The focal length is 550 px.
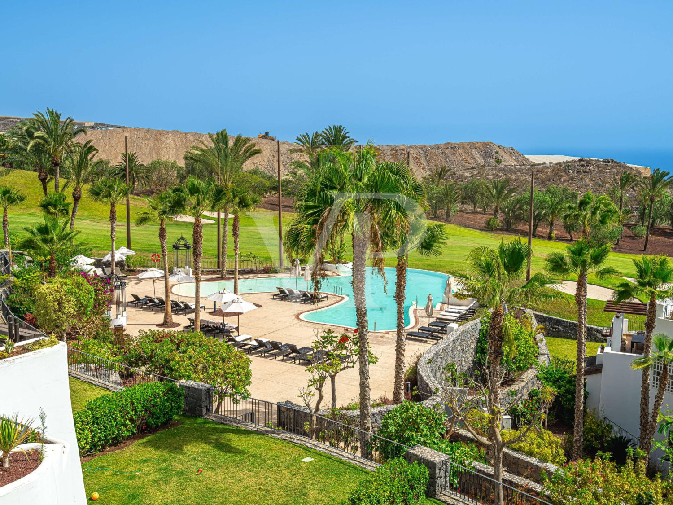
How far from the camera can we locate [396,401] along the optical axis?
17.0 m

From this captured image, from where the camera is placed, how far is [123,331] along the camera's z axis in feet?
73.5

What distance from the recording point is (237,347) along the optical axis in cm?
2286

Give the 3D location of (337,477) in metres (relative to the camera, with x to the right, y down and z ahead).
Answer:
(0.02, 4.87, 11.88)

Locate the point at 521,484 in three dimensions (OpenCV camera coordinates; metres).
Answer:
(4.11, 5.15, 12.23)

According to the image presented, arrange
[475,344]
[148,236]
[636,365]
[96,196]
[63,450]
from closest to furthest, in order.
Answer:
[63,450] → [636,365] → [475,344] → [96,196] → [148,236]

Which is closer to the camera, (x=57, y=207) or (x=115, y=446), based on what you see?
(x=115, y=446)

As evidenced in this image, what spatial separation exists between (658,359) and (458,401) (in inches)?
247

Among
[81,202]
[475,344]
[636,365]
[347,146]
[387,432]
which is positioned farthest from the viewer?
[81,202]

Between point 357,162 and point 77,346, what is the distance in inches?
494

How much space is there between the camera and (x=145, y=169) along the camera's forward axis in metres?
52.6

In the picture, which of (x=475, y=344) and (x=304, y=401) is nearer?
(x=304, y=401)

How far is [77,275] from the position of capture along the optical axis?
22.8 m

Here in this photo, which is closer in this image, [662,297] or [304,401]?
[304,401]

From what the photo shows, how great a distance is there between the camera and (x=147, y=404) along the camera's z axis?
13867 millimetres

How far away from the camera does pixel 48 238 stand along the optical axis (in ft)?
73.9

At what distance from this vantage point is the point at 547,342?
3083cm

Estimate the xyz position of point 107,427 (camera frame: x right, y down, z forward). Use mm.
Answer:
(-5374, 4114, 12930)

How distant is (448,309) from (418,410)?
58.9 feet

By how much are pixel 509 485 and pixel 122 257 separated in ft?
104

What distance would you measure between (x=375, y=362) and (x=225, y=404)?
15.7ft

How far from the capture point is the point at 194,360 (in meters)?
15.9

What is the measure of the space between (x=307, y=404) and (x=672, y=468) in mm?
10197
